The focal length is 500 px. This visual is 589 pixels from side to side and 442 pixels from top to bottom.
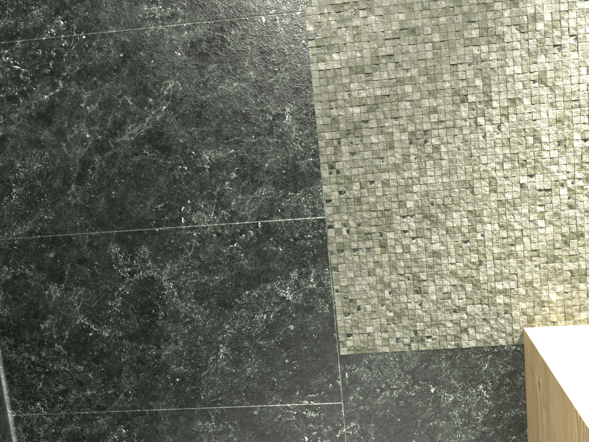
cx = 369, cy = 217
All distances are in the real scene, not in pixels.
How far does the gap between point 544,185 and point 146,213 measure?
1.11 m

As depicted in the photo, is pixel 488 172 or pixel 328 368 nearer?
pixel 488 172

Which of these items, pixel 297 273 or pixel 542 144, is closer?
pixel 542 144

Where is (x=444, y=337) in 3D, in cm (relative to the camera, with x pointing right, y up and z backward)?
(21, -34, -142)

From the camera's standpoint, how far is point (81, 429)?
154 cm

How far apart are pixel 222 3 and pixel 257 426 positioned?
3.96 ft

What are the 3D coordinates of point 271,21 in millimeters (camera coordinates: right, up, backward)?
(-262, 522, -1338)

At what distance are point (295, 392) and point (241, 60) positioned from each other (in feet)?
3.12

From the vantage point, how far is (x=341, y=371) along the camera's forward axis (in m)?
1.46

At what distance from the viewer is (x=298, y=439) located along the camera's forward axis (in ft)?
4.91

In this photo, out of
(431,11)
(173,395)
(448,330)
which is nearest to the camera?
(431,11)

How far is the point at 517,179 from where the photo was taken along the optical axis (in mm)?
1345

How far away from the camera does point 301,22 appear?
133 centimetres

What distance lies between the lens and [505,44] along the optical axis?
4.27 ft

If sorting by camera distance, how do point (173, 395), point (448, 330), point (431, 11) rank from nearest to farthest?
point (431, 11) → point (448, 330) → point (173, 395)

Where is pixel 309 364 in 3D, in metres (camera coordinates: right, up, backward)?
(-0.18, -0.43, -1.46)

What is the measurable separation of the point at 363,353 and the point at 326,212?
42 centimetres

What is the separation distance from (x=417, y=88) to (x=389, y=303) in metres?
0.59

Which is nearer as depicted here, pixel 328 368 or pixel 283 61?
pixel 283 61

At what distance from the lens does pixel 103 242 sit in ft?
4.78

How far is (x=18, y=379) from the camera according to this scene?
154 cm

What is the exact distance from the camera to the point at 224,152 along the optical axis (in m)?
1.40

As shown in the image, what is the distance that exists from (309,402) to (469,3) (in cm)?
119
